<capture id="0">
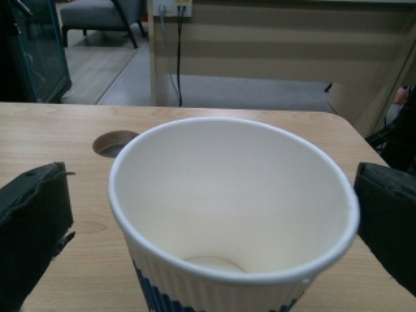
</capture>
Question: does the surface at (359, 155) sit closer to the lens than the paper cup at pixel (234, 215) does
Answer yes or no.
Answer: no

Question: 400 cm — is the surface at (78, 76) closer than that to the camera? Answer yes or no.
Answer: yes

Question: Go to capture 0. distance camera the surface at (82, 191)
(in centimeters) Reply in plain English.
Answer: The depth is 21.2 cm.

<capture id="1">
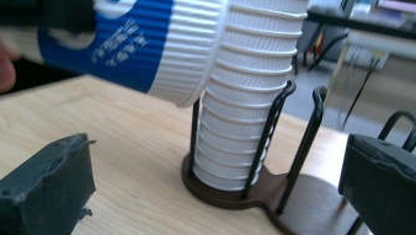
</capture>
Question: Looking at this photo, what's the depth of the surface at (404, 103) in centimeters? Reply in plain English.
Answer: Roughly 135.0 cm.

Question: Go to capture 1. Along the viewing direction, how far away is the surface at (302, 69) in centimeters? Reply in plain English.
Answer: Roughly 351.7 cm from the viewpoint.

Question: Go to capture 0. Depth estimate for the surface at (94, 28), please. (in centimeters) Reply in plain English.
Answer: The camera is 287.9 cm from the surface at (94, 28).

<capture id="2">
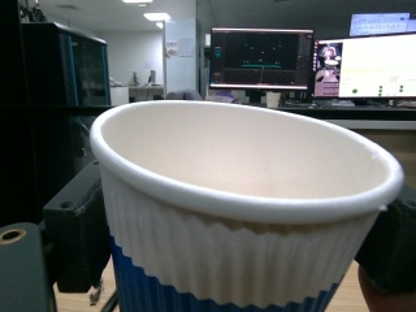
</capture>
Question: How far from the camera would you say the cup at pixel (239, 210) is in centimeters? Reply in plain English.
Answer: Maybe 4.5 cm.

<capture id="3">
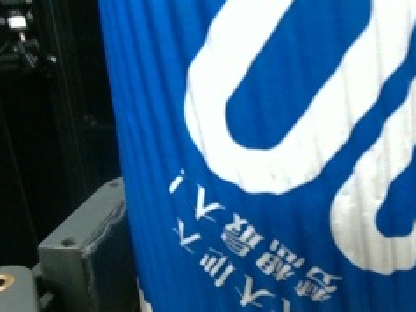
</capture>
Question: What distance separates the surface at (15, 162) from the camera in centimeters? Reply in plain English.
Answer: It's about 121.6 cm away.

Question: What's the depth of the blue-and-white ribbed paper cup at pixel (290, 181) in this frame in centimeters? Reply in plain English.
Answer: Somewhere near 5.0 cm.

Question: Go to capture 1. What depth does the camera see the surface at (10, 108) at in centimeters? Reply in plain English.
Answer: 38.4 cm from the camera.

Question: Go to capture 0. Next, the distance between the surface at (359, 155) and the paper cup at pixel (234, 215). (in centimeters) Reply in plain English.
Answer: Roughly 19.3 cm in a straight line.

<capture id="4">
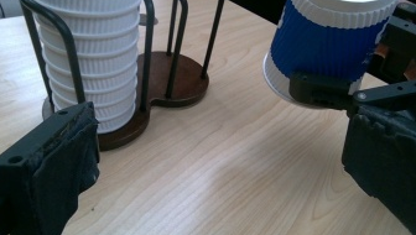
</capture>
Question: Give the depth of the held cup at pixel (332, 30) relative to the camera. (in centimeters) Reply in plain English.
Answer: 16.3 cm.

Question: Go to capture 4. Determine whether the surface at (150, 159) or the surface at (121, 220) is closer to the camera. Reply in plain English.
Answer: The nearer one is the surface at (121, 220).

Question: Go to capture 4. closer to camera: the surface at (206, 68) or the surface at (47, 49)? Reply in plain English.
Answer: It looks like the surface at (47, 49) is nearer.

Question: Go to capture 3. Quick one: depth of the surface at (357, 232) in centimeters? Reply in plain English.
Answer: The surface at (357, 232) sits about 5.1 cm away.

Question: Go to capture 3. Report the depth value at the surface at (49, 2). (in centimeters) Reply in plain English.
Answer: I'd say 116.7 cm.

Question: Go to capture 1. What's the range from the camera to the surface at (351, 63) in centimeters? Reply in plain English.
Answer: Looks like 139.6 cm.

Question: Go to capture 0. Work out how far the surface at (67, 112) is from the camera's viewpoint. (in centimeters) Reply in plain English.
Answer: Close to 31.6 cm.

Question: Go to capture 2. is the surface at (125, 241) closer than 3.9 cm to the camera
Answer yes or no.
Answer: no

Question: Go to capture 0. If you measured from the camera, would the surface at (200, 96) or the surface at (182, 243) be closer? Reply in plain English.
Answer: The closer one is the surface at (182, 243).

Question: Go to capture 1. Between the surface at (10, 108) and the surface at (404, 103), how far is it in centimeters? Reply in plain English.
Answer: roughly 158.0 cm

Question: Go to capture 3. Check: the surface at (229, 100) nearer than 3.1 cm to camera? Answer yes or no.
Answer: no

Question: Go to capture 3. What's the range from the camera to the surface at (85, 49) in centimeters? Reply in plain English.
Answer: Around 128.0 cm.

